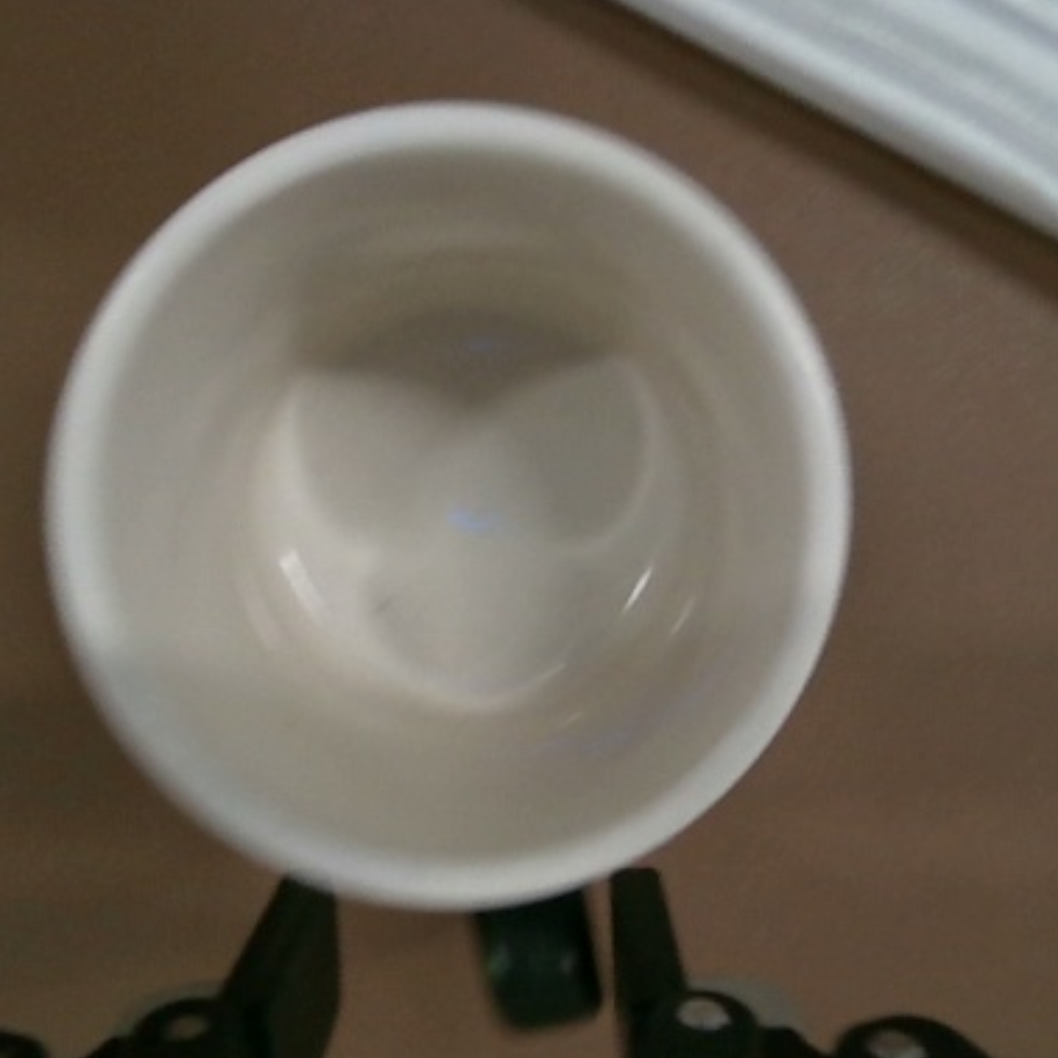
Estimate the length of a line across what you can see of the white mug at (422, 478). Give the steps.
Actual size: about 10.8 cm
Edge pixels: (167, 223), (730, 785)
Size in pixels = sqrt((730 - 167)^2 + (785 - 223)^2) = 795 px
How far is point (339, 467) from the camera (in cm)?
19.0
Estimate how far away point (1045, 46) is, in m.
0.202
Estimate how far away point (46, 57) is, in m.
0.202
